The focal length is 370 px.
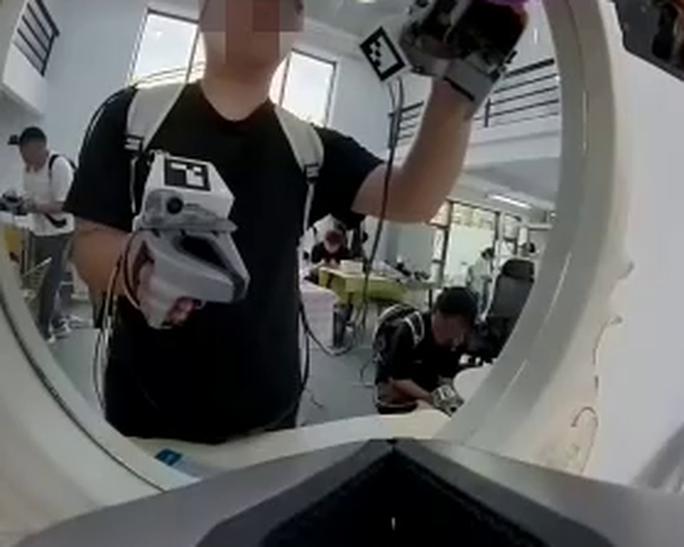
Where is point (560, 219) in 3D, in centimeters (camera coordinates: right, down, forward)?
(22.1, -5.5, 33.6)

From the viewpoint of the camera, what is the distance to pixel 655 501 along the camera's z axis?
5.4cm

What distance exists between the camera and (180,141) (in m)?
0.59

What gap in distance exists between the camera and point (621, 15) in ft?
0.64

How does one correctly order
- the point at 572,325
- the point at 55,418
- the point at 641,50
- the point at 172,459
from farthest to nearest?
the point at 172,459 → the point at 572,325 → the point at 641,50 → the point at 55,418

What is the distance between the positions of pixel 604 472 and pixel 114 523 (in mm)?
636

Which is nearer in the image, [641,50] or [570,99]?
[641,50]

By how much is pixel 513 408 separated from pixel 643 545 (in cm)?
29.0

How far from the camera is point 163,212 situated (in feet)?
1.16

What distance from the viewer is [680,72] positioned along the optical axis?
0.18 metres

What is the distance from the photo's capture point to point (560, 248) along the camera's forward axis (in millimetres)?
331

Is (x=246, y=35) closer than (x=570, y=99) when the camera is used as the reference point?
No

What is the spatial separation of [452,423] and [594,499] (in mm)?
291

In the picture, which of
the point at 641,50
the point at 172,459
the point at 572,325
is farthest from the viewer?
the point at 172,459

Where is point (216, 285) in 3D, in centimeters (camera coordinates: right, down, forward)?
(-11.8, 1.2, 34.6)

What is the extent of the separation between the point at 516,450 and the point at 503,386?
0.06m

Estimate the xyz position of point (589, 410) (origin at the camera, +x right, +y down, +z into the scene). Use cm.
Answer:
(28.2, 16.2, 35.8)

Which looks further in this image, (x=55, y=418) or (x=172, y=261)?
(x=172, y=261)

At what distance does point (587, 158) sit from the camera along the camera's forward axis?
0.31 meters

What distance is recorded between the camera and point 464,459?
9.1 cm

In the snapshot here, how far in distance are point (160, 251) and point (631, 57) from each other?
0.53 meters

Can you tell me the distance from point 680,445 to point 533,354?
99.2cm

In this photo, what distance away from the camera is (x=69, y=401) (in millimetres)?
176
